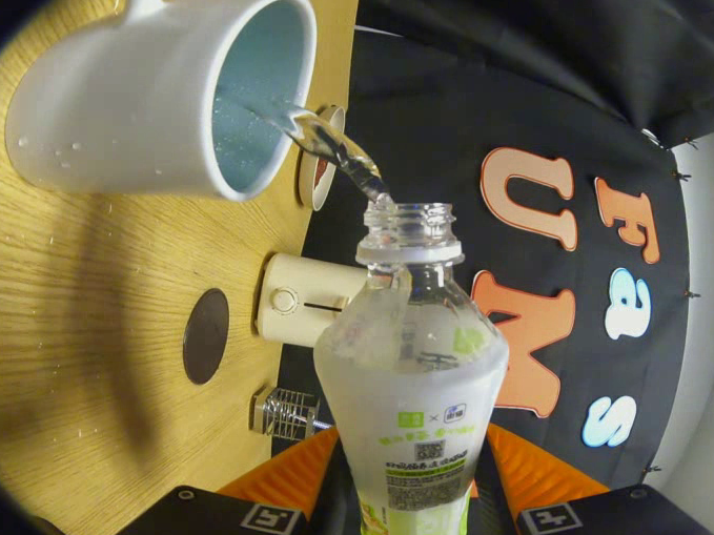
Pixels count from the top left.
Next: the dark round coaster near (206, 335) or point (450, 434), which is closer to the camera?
Point (450, 434)
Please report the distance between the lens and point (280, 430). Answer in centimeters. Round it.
Approximately 43cm
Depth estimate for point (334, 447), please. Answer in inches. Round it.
Approximately 5in
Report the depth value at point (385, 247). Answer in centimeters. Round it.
Approximately 9cm
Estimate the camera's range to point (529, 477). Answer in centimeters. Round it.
Approximately 8cm
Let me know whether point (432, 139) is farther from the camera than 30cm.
Yes
